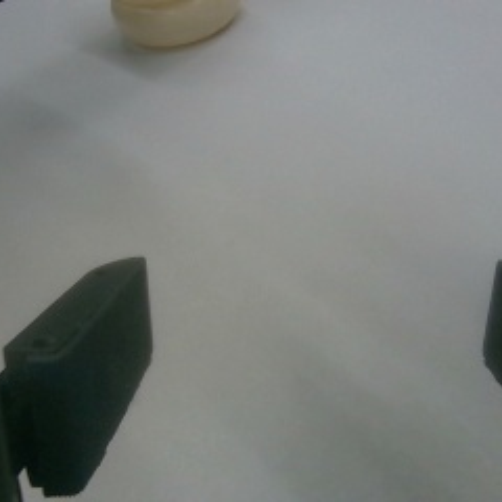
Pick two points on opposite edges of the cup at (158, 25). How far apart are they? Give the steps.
True size ~ 8.5 cm
Edges: (118, 25), (229, 25)
Size in pixels = 229 - 118 = 111 px
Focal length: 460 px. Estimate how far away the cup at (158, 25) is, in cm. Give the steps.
Depth = focal length * true size / size in pixels = 460 * 8.5 / 111 = 35.2 cm
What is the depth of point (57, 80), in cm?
33.6
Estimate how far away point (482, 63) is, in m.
0.28
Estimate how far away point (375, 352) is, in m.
0.17
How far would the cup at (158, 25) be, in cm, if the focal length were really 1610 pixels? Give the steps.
Depth = focal length * true size / size in pixels = 1610 * 8.5 / 111 = 123.3 cm
